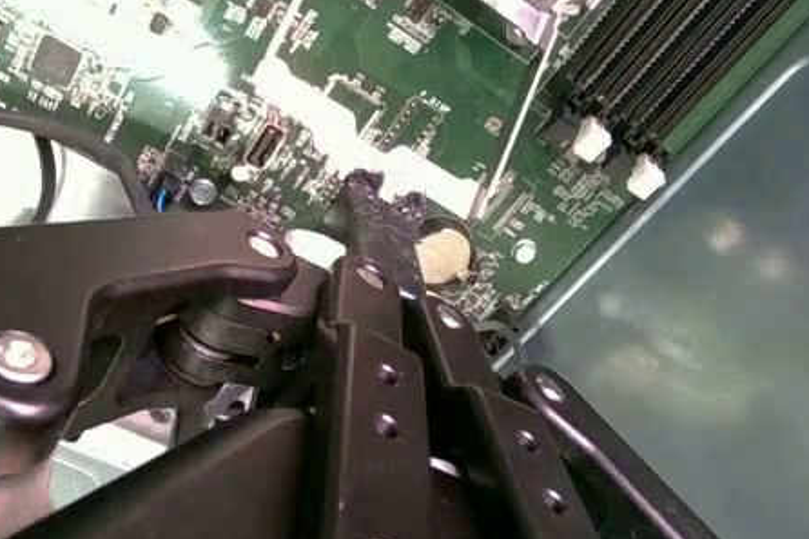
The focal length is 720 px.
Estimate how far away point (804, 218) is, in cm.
16.5
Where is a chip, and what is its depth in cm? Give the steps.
Position in the image: (53, 62)
Edges: (34, 52), (75, 73)
Span in the image = sqrt((75 - 34)^2 + (73 - 52)^2) = 46 px
Physical span: about 1.2 cm
Distance from the camera = focal length * physical span / span in the image = 720 * 1.2 / 46 = 18.8 cm
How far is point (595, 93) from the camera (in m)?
0.193
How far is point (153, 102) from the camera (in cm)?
19.9
